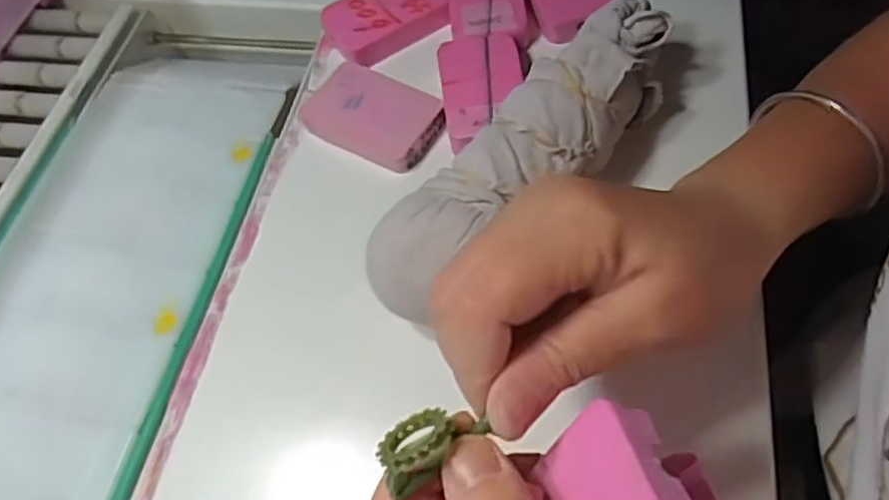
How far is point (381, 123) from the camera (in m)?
0.392
